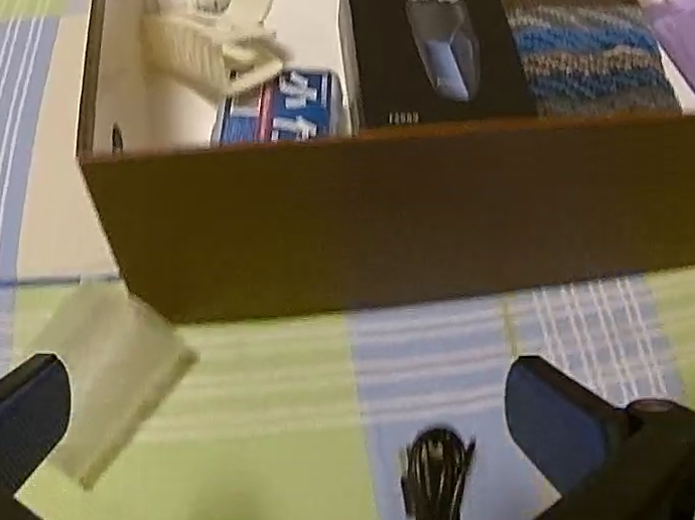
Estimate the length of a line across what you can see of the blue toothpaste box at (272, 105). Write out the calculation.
True size ≈ 5.5 cm
Edge pixels: (222, 108), (343, 102)
Size in pixels = √((343 - 222)² + (108 - 102)²) = 121 px
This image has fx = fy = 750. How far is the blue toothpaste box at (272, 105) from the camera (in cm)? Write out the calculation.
Distance from the camera = focal length · true size / size in pixels = 750 · 5.5 / 121 = 34.1 cm
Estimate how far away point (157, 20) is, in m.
0.379
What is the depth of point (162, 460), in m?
0.280
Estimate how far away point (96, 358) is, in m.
0.293
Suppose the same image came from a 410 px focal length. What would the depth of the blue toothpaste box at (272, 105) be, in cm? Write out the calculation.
Distance from the camera = focal length · true size / size in pixels = 410 · 5.5 / 121 = 18.6 cm
